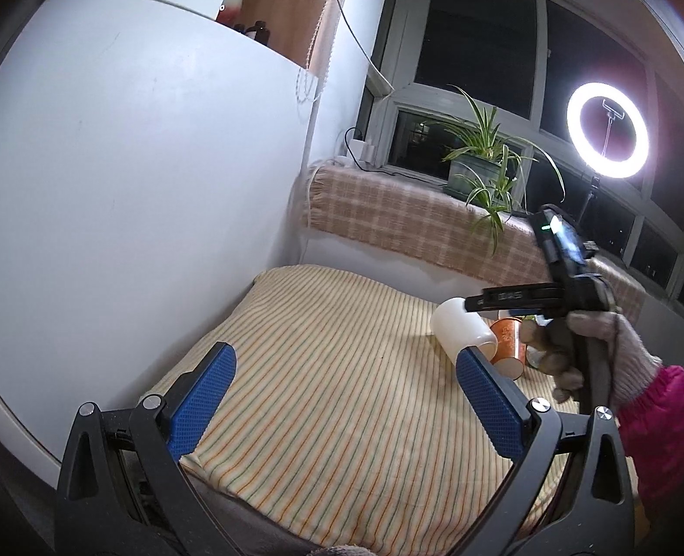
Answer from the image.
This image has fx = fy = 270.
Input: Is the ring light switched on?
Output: Yes, it is on.
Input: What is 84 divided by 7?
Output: 84 divided by 7 is 12.
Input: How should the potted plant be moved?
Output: Hold the pot steady and keep it upright.
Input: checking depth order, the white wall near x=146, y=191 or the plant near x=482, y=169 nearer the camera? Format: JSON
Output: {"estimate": "white wall"}
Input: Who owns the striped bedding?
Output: The photo can't tell me that.
